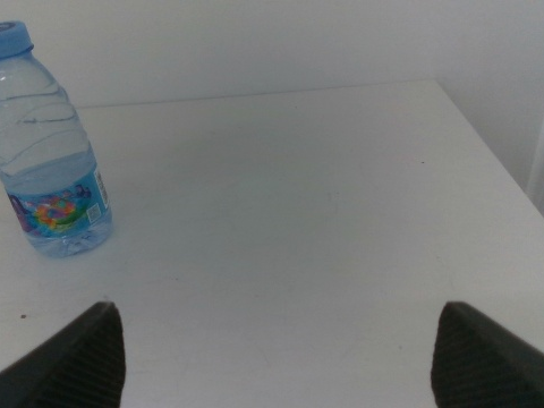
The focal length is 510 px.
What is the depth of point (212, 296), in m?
0.339
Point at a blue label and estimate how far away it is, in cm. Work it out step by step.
Position in the image: (56, 214)
Edge pixels: (20, 219), (105, 193)
Apparent size = √((105 - 20)² + (219 - 193)²) = 89 px
Real size ≈ 6.1 cm
Depth = focal length · real size / apparent size = 510 · 6.1 / 89 = 35.0 cm
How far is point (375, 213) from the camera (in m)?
0.403
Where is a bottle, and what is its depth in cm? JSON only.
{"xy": [41, 149], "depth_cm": 33.6}
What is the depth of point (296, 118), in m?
0.558
